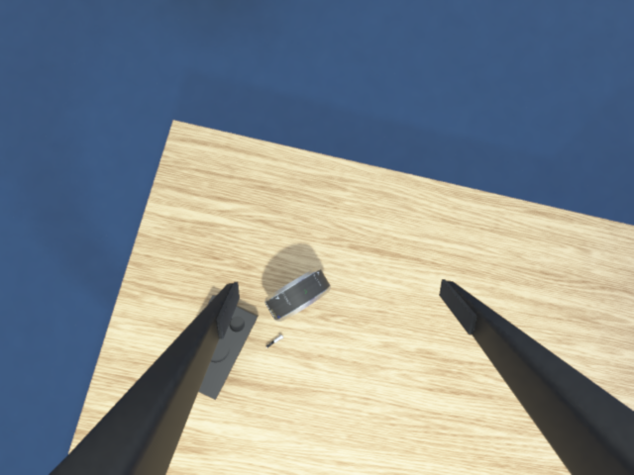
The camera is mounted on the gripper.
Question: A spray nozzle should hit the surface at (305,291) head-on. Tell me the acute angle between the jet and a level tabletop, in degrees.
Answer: 80

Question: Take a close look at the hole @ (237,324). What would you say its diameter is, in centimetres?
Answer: 2

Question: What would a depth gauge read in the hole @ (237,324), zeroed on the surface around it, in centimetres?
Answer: 1

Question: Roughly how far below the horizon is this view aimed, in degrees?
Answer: 78

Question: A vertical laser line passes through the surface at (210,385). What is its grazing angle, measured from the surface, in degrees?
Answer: 90

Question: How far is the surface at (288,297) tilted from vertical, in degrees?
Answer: 72

